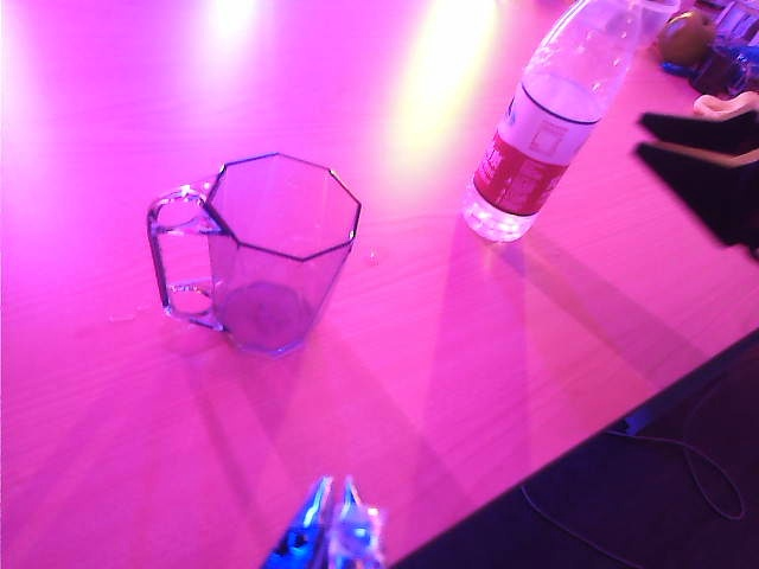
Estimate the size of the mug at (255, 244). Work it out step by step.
Physical size ≈ 10.0 cm
Endpoints: (157, 200), (334, 280)
Size in pixels = √((334 − 157)² + (280 − 200)²) = 194 px
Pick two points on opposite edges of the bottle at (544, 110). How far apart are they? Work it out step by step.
Physical size ≈ 5.9 cm
Endpoints: (516, 94), (589, 135)
Size in pixels = √((589 − 516)² + (135 − 94)²) = 84 px
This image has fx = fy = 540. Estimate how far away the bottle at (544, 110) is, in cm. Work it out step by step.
Depth = focal length × physical size ÷ size in pixels = 540 × 5.9 ÷ 84 = 37.9 cm
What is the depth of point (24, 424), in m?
0.278
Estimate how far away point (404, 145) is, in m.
0.541
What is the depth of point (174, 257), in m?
0.371
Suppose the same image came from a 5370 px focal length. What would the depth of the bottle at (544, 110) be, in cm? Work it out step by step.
Depth = focal length × physical size ÷ size in pixels = 5370 × 5.9 ÷ 84 = 377.2 cm
